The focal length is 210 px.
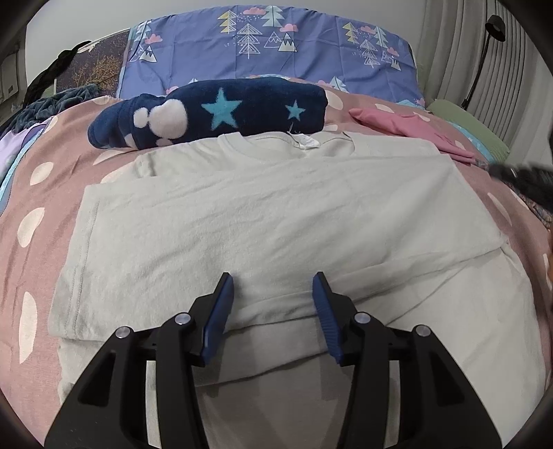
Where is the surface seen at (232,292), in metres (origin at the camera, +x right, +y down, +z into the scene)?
(-0.022, 0.036, 0.109)

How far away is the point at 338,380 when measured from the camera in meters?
0.084

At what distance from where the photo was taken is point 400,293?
0.118m

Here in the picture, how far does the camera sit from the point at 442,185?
0.196m

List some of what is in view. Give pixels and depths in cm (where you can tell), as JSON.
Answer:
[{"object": "navy star blanket", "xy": [221, 110], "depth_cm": 24.5}, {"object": "pink dotted bedspread", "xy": [20, 276]}, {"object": "pale grey T-shirt", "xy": [262, 221], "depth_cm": 14.6}]

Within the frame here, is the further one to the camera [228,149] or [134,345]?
[228,149]

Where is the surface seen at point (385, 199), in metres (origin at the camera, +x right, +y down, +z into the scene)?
(0.101, -0.023, 0.174)

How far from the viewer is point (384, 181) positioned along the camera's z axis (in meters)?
0.191

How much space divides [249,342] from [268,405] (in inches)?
1.40

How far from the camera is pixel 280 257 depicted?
13.1cm

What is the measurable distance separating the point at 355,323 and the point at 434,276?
106 mm

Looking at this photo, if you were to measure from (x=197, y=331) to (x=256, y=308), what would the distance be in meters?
0.041

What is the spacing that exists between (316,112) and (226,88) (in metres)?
0.126

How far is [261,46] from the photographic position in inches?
25.69

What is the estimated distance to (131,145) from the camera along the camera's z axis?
264 mm

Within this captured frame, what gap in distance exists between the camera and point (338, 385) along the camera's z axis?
82 mm

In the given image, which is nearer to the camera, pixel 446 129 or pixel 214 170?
pixel 214 170

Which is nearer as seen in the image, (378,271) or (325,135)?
(378,271)
